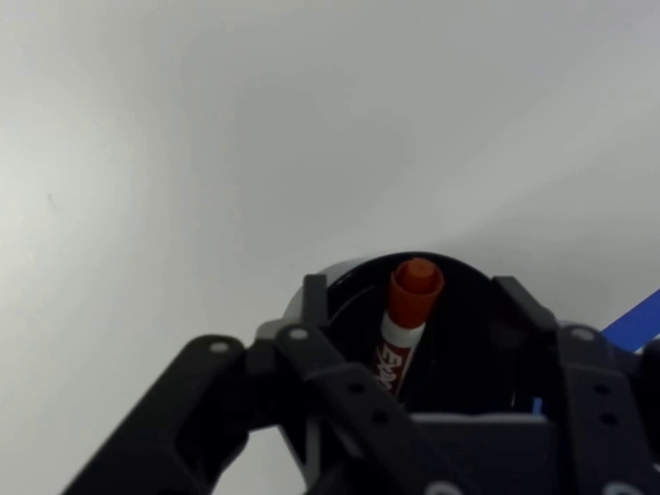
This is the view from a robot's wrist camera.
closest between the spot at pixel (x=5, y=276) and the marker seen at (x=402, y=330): marker seen at (x=402, y=330)
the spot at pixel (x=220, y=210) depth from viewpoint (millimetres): 276
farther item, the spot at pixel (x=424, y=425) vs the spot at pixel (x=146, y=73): spot at pixel (x=146, y=73)
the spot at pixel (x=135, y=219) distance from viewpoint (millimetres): 268
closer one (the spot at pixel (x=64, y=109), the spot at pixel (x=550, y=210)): spot at pixel (x=64, y=109)
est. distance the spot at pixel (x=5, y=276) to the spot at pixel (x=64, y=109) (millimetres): 92
